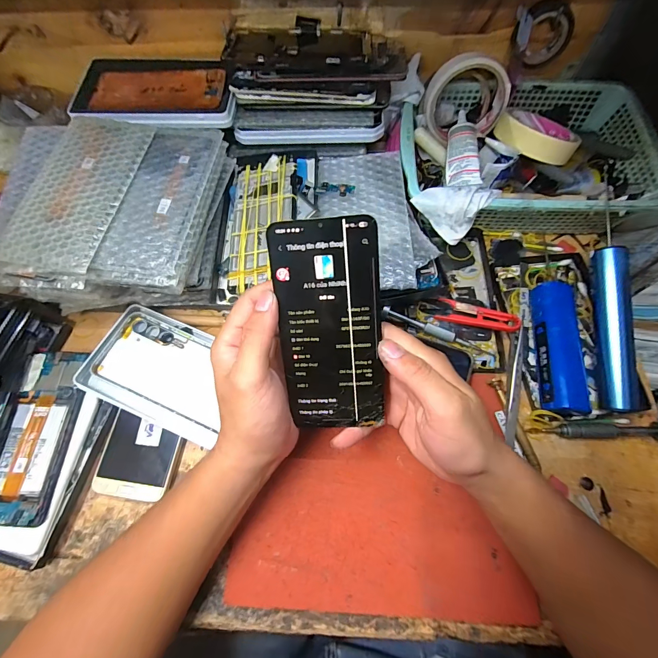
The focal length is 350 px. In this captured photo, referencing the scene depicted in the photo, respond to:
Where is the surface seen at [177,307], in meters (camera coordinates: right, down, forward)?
(-0.172, -0.025, 0.395)

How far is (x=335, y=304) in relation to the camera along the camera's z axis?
0.25 m

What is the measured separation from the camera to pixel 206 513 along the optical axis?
246mm

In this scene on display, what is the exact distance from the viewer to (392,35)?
383mm

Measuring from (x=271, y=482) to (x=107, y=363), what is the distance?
20.7 cm

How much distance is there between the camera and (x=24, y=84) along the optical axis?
438 mm

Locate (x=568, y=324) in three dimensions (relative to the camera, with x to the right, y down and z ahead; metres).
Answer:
(0.234, -0.005, 0.340)

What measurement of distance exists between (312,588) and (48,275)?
0.35 m

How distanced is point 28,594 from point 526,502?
1.350ft

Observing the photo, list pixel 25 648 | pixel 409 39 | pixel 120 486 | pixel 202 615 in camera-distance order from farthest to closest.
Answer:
pixel 409 39
pixel 120 486
pixel 202 615
pixel 25 648

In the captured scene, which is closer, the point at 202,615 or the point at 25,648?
the point at 25,648

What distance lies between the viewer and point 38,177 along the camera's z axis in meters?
0.32

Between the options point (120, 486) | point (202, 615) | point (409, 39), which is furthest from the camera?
point (409, 39)

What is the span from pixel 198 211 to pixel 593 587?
41.3 centimetres

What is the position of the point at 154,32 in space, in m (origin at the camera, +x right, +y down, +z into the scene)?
(-0.194, -0.329, 0.385)

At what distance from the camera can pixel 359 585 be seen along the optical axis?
29.0cm

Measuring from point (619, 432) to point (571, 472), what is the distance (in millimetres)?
57

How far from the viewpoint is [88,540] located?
311 mm

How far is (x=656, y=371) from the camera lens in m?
0.44

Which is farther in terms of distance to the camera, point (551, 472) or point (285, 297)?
point (551, 472)

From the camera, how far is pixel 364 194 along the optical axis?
372 millimetres

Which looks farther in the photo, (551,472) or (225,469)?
(551,472)

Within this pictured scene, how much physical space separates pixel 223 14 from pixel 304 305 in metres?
0.35
